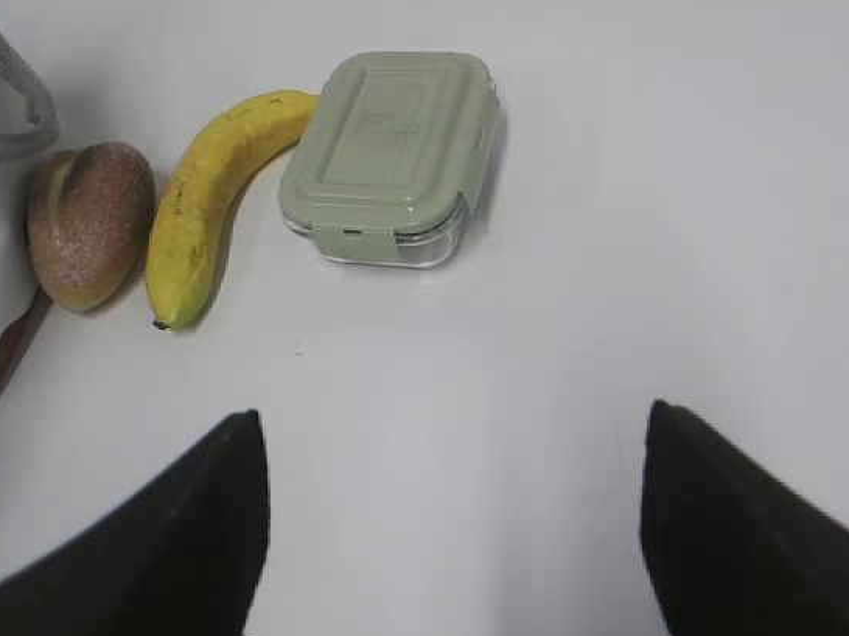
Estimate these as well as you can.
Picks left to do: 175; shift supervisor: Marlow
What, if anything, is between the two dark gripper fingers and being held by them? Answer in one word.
Nothing
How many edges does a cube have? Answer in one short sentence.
A cube has 12 edges.
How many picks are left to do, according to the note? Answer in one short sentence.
There are 175 picks left to do.
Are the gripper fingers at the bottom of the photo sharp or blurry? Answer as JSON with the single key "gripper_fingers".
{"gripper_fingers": "blurry"}
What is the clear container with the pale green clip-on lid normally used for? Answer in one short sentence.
It is normally used for storing or carrying food.
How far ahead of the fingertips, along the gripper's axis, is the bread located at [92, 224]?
31.8 cm
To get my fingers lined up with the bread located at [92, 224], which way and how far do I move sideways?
left 19.7 cm
